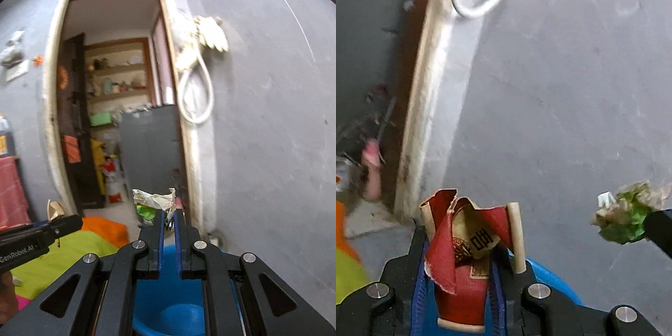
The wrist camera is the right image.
* **far object the torn red carton at (461, 268) vs the spot at pixel (386, 218):** spot at pixel (386, 218)
* **the spot at pixel (373, 5) distance from lens (mm):** 845
* **depth reading for the spot at pixel (629, 64) (mm):** 524
* **estimated 3D distance, the torn red carton at (461, 268) to the spot at pixel (496, 228) (mm):** 21
